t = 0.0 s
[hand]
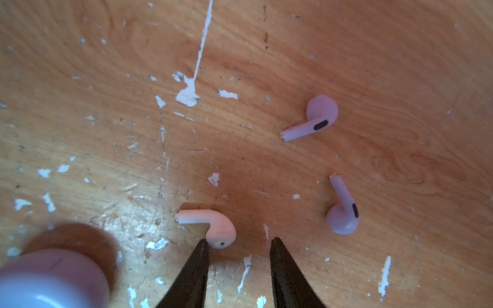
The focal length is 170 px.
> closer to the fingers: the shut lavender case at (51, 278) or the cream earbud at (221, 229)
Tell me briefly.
The closer one is the cream earbud.
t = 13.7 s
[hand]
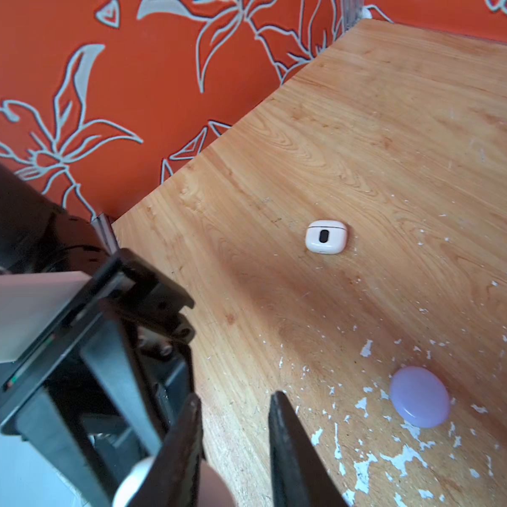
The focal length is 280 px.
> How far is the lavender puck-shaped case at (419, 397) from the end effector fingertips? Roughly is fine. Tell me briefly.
Looks like 0.26m.
